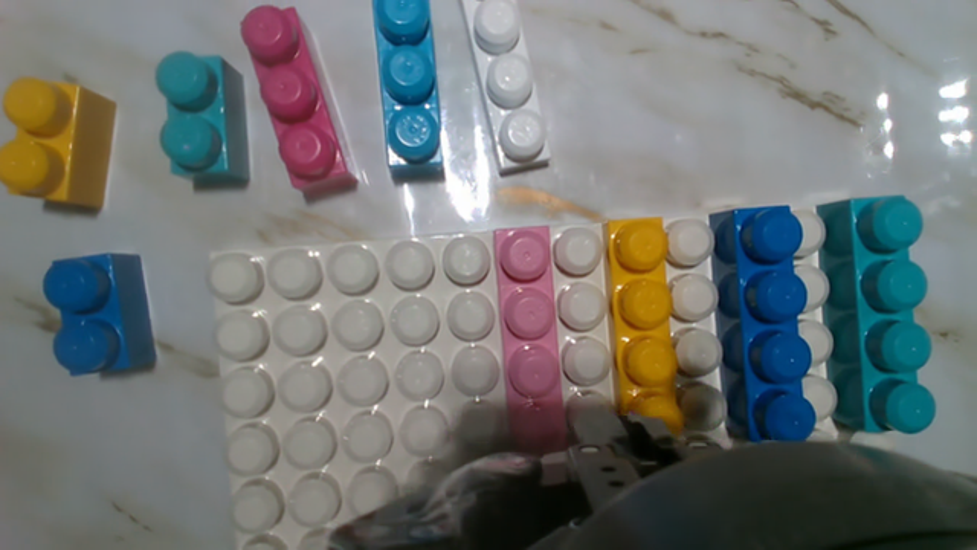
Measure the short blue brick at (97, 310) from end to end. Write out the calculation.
True span ≈ 6.1 cm
Edges: (90, 257), (107, 371)
Apparent span = √((107 - 90)² + (371 - 257)²) = 115 px
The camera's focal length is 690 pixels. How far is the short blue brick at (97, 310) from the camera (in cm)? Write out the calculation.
Distance = focal length × true span / apparent span = 690 × 6.1 / 115 = 36.6 cm
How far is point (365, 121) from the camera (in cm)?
41.7
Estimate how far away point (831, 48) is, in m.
0.435
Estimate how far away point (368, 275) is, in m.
0.380
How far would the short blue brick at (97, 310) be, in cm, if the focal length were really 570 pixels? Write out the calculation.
Distance = focal length × true span / apparent span = 570 × 6.1 / 115 = 30.2 cm
